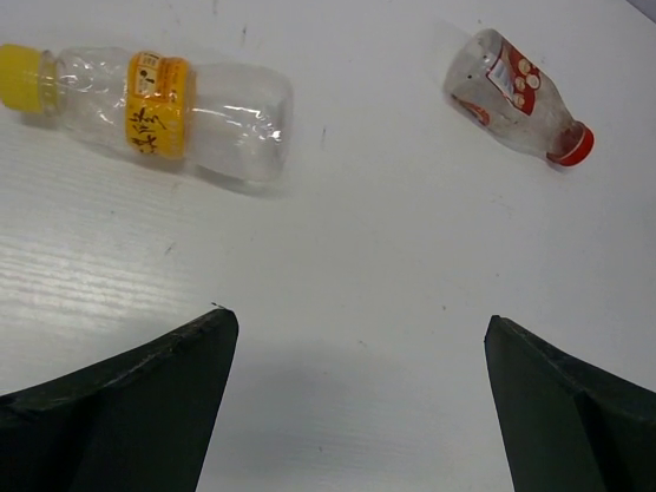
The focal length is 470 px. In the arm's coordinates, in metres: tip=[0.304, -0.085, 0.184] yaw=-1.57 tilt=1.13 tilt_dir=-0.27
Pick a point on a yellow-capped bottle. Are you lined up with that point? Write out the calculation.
Yellow-capped bottle: at (165, 98)
Where the gripper would land, going straight down: (238, 339)
Offset right in the picture ≈ -0.058 m
Offset up in the picture ≈ 0.119 m
Picture right, in the arm's axes = (cos(yaw), sin(yaw)) = (cos(-1.57), sin(-1.57)) = (0.001, -1.000)
Picture up, in the arm's axes = (-sin(yaw), cos(yaw)) = (1.000, 0.001)
Move = offset right × picture right + offset up × picture up = -0.058 × (0.001, -1.000) + 0.119 × (1.000, 0.001) = (0.119, 0.058) m
New position = tip + move = (0.304, -0.085) + (0.119, 0.058) = (0.423, -0.027) m
Distance to move = √(0.119² + 0.058²) = 0.132 m
Lined up (within 0.02 m)? 0.132 ≥ 0.02, so no
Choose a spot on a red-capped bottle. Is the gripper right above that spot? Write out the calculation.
Red-capped bottle: at (515, 92)
Where the gripper would land, going straight down: (238, 339)
Offset right in the picture ≈ 0.196 m
Offset up in the picture ≈ 0.201 m
Picture right, in the arm's axes = (cos(yaw), sin(yaw)) = (cos(-1.57), sin(-1.57)) = (0.001, -1.000)
Picture up, in the arm's axes = (-sin(yaw), cos(yaw)) = (1.000, 0.001)
Move = offset right × picture right + offset up × picture up = 0.196 × (0.001, -1.000) + 0.201 × (1.000, 0.001) = (0.201, -0.196) m
New position = tip + move = (0.304, -0.085) + (0.201, -0.196) = (0.505, -0.281) m
Distance to move = √(0.201² + (-0.196)²) = 0.281 m
Lined up (within 0.02 m)? 0.281 ≥ 0.02, so no
